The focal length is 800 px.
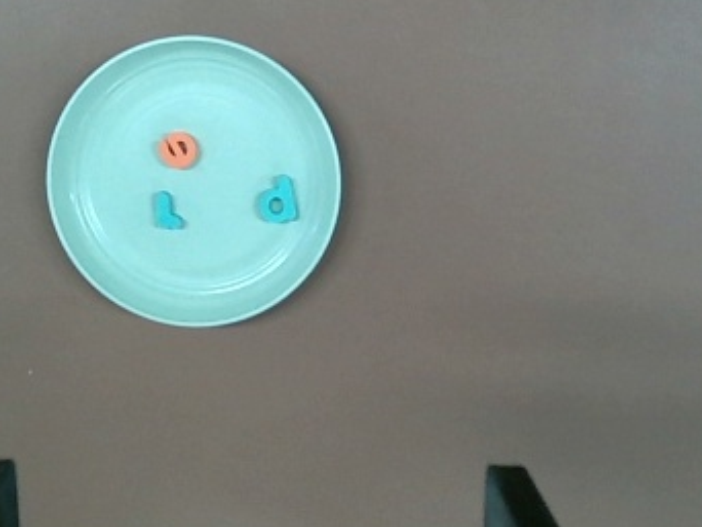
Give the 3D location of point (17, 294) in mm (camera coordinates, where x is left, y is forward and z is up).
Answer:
(242, 568, -22)

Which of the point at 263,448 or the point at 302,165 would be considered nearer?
the point at 302,165

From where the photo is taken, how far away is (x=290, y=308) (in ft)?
1.894

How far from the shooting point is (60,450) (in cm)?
59.7

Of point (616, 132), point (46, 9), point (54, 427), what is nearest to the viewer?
point (46, 9)

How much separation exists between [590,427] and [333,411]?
0.621 feet

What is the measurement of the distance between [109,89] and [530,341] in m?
0.347

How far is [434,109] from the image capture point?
0.548 metres

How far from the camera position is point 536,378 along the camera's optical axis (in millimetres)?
595

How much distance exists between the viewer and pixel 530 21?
53.6 cm

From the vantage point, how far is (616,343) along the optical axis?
0.592m

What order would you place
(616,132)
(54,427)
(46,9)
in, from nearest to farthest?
1. (46,9)
2. (616,132)
3. (54,427)

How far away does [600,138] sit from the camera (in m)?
0.556

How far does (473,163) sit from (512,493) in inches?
17.19

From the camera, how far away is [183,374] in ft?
1.923

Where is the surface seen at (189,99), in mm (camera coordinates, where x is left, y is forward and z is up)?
(111, 536, 113)

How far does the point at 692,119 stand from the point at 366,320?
0.268 m

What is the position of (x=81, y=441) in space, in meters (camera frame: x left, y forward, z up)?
(0.202, 0.596, -0.133)

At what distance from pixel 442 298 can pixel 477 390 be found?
0.245ft

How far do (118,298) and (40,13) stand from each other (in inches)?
8.04

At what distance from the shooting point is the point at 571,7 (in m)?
0.535

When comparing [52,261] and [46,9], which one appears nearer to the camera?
[46,9]

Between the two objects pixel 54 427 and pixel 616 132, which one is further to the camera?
pixel 54 427
